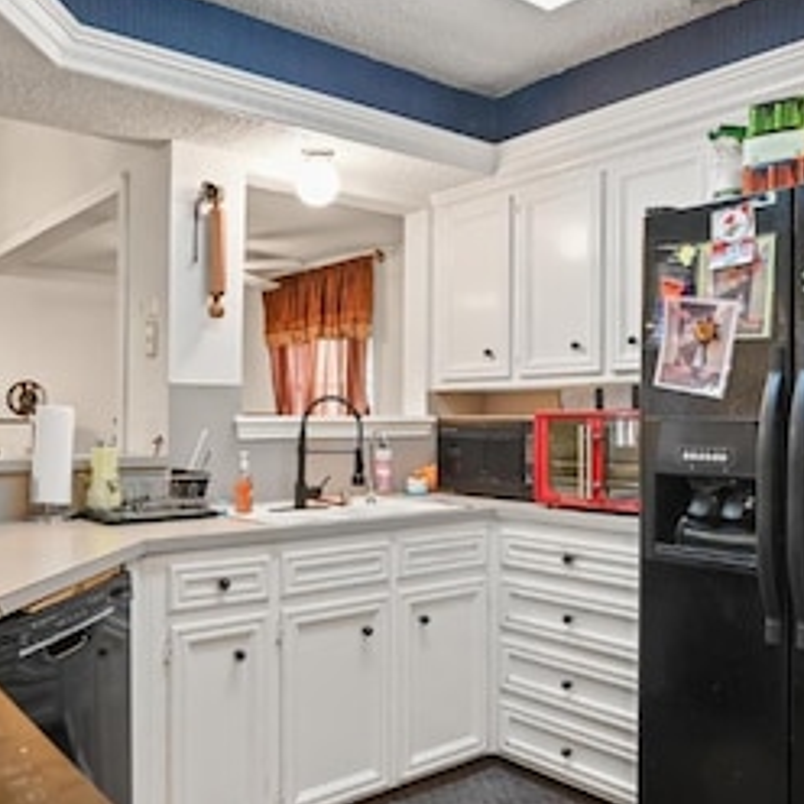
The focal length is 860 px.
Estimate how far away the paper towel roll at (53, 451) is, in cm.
259.8
